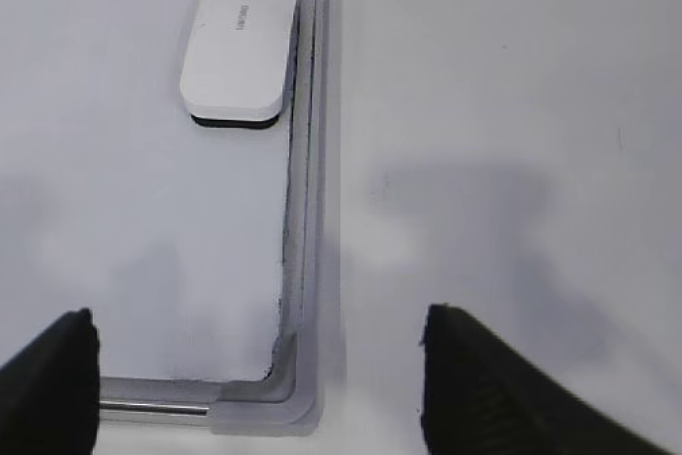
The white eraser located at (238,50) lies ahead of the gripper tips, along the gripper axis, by 30 centimeters.
